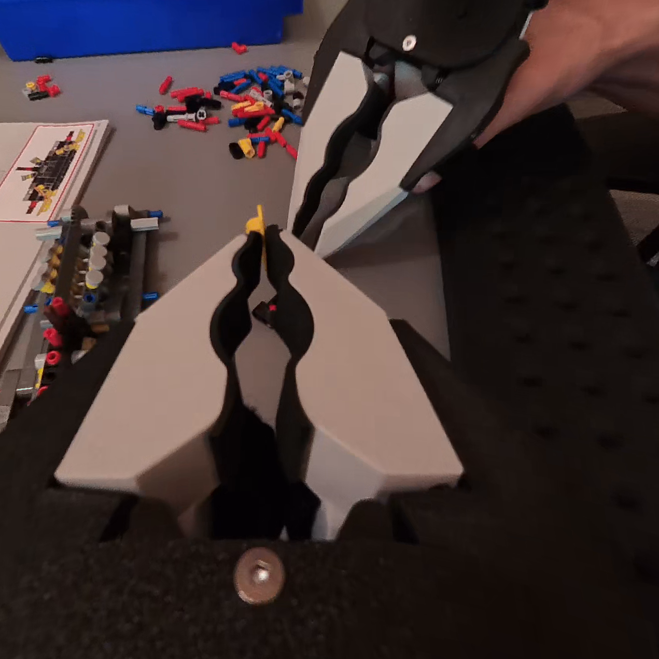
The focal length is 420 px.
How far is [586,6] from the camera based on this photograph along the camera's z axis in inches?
8.24

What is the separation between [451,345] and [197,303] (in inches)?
6.05

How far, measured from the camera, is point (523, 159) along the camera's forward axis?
0.910 ft

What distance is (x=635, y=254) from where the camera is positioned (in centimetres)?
24.3

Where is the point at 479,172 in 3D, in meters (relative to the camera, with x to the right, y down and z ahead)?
(0.091, -0.101, 0.269)

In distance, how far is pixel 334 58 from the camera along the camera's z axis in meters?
0.202

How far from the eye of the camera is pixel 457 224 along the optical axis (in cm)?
24.9

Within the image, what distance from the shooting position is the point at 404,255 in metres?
0.255

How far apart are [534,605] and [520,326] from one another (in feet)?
0.569

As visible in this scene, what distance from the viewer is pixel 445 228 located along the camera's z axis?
0.254 metres

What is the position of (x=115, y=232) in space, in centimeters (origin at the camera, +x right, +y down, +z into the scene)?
(-12.7, -5.8, 22.4)

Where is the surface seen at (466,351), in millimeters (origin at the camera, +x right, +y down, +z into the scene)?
(62, 7, 211)

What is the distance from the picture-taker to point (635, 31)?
8.69 inches

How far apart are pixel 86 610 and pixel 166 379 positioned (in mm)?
39

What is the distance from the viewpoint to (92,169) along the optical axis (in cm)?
27.1
